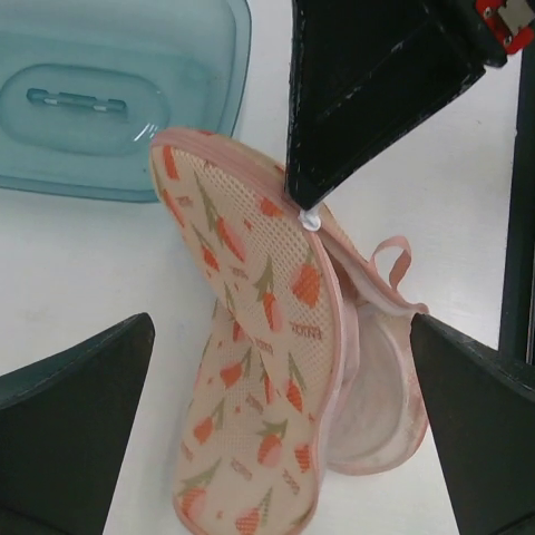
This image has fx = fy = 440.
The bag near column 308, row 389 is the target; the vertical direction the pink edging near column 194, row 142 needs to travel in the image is down.
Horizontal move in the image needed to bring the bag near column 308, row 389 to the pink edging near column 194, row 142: left.
